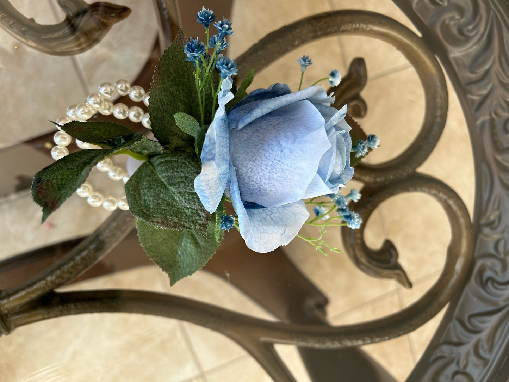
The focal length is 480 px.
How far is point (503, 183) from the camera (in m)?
0.306
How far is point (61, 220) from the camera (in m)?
0.265
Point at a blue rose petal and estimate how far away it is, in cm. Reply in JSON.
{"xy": [216, 155], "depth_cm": 16.1}
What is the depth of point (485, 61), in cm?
29.5
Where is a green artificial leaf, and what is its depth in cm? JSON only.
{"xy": [77, 172], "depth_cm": 17.2}
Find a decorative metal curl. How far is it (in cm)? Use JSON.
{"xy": [388, 36], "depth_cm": 28.3}
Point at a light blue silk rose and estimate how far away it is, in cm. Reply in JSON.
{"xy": [274, 160], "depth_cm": 17.3}
